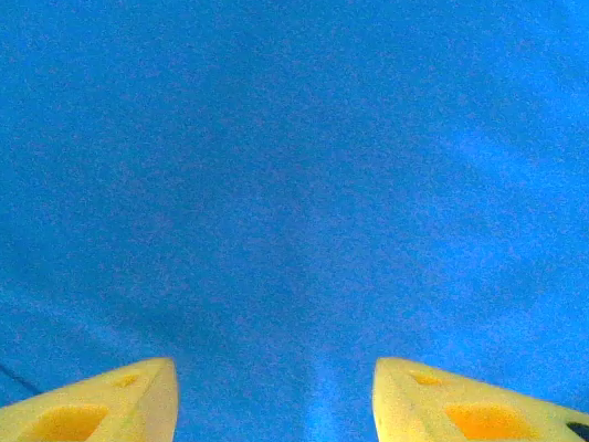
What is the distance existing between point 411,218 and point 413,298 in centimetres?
2.9

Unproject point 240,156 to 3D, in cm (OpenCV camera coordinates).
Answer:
(-1.6, -1.8, 12.3)

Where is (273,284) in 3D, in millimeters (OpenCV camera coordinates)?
(-7, 20, 137)

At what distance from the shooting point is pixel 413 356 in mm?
159

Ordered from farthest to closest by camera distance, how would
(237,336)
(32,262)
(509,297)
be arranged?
(509,297)
(237,336)
(32,262)

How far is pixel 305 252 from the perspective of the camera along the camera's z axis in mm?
136

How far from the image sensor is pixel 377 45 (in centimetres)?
12.3

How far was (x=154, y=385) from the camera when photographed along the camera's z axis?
0.08 metres

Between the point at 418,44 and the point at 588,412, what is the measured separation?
16.9 centimetres

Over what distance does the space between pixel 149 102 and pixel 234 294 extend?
0.204 ft

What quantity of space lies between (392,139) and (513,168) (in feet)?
0.15

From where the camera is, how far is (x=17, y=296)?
0.12m

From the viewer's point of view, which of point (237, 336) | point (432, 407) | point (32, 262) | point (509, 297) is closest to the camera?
point (432, 407)

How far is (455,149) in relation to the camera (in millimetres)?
138

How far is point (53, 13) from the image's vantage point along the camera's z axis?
102mm

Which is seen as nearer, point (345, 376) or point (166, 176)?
point (166, 176)

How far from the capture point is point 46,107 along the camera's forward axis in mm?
107

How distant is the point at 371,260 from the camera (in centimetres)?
14.2

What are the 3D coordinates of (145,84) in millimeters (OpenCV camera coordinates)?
(-39, -36, 112)

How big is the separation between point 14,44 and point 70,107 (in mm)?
19

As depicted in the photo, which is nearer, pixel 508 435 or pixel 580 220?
pixel 508 435

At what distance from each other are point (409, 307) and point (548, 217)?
58 mm
